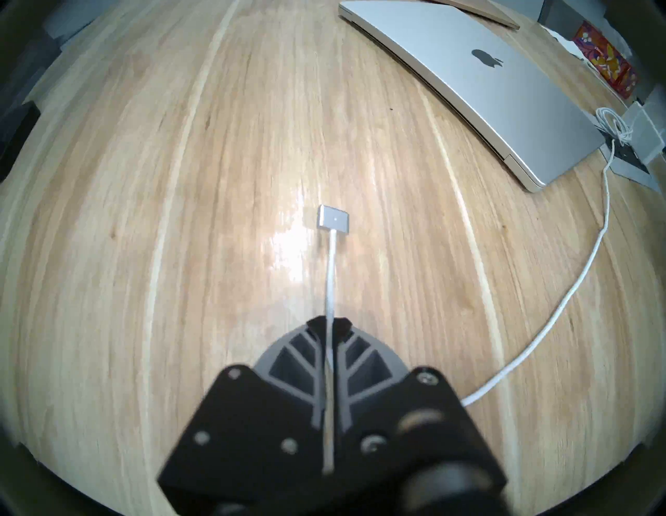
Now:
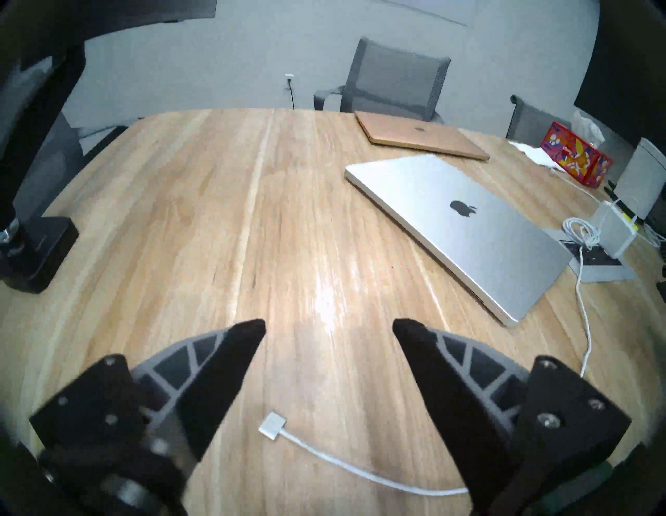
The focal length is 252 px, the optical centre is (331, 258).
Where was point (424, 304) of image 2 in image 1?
[428, 154]
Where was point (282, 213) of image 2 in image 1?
[252, 51]
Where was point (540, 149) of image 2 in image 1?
[572, 42]
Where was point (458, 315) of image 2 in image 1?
[471, 171]
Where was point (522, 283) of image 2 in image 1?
[552, 147]
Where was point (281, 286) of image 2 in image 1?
[241, 127]
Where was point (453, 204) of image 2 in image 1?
[475, 52]
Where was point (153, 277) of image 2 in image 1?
[98, 133]
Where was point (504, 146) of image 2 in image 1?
[535, 26]
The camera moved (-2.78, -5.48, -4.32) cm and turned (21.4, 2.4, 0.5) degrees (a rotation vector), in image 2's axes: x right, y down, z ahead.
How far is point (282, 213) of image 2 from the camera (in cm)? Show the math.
In image 1: (252, 51)
Lens distortion: too large to triangulate
Depth ≈ 32.4 cm
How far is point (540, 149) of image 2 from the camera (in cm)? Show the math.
In image 1: (572, 42)
Lens distortion: too large to triangulate
Depth ≈ 76.4 cm
